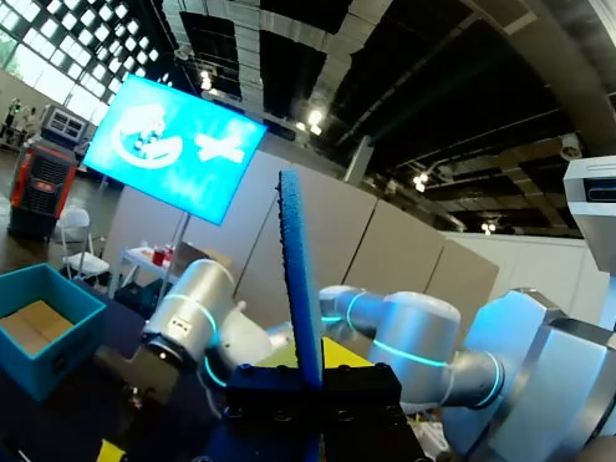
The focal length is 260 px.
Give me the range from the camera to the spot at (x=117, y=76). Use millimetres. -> ~4398 millimetres
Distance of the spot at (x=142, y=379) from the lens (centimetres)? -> ~22.6 centimetres
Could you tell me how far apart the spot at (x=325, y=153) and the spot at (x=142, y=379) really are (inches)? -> ~304.4 inches
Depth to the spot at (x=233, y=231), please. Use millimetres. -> ~2208 millimetres
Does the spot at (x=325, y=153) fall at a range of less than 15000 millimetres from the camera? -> yep
